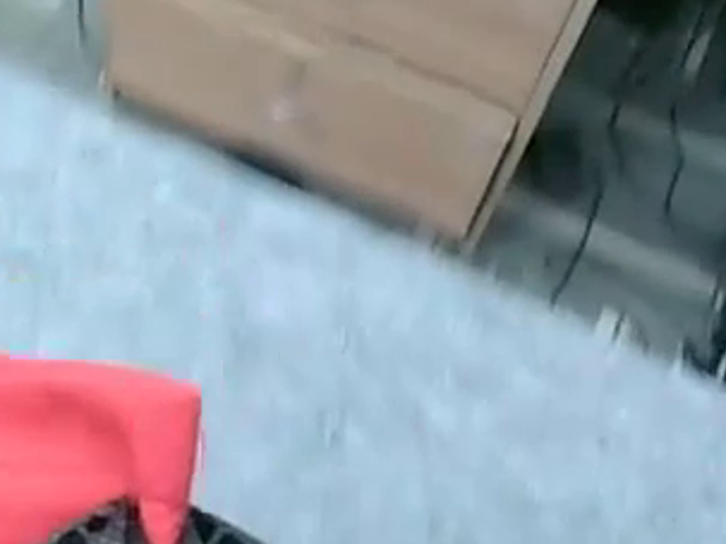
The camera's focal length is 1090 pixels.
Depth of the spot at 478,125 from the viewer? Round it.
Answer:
114 centimeters
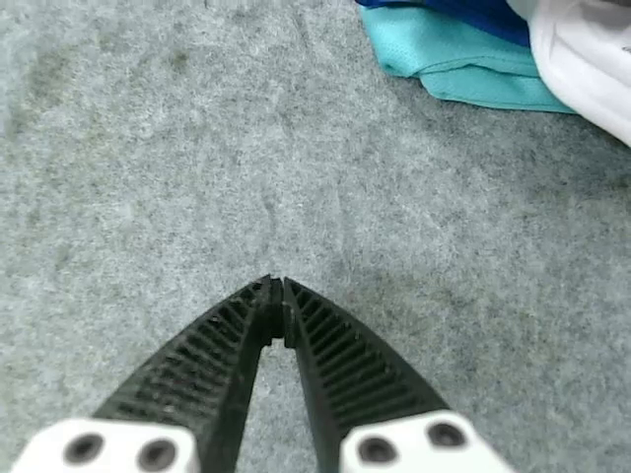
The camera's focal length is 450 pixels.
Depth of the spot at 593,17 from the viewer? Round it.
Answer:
13 centimeters
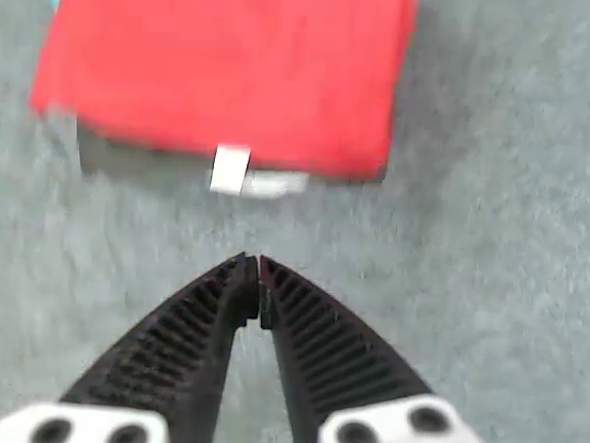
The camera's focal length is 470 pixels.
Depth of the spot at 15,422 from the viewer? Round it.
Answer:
7 centimeters
